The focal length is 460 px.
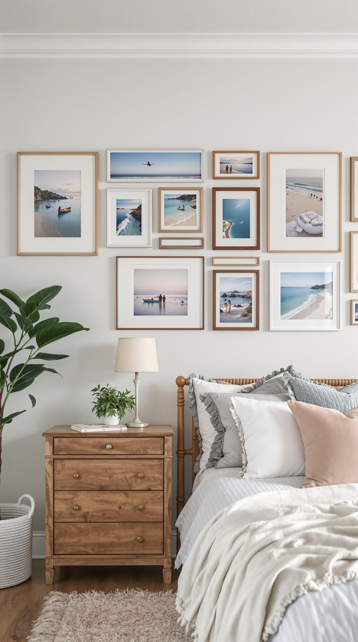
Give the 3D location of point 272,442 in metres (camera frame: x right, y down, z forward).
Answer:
(0.44, 0.58, 2.20)

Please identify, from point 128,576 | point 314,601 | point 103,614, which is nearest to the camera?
point 314,601

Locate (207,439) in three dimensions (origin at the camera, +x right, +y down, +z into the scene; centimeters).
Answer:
(16, 66, 258)

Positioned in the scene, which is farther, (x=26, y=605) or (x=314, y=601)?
(x=26, y=605)

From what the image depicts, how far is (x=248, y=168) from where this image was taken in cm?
297

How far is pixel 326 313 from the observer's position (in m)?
2.96

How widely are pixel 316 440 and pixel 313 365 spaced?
3.12 feet

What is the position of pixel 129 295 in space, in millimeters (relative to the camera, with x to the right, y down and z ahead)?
(-313, -159, 2936)

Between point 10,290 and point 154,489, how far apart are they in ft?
4.67

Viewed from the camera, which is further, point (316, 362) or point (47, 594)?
point (316, 362)

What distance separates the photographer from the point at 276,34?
2.91 m

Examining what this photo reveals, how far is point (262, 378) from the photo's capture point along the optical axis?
8.75ft

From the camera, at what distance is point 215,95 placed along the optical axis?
2977 millimetres

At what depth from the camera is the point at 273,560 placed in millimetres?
1255

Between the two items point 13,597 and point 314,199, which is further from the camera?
point 314,199

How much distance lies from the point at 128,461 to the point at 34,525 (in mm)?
901

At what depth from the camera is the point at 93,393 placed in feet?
9.54

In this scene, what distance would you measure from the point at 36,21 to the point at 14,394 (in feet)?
7.45

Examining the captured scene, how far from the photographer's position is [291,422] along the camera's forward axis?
88.1 inches

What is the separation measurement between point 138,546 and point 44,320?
139 cm

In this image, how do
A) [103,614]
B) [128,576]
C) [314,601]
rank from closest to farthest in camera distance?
[314,601] → [103,614] → [128,576]

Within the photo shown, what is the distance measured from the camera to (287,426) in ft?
7.30

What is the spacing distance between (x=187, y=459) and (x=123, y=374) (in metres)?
0.66
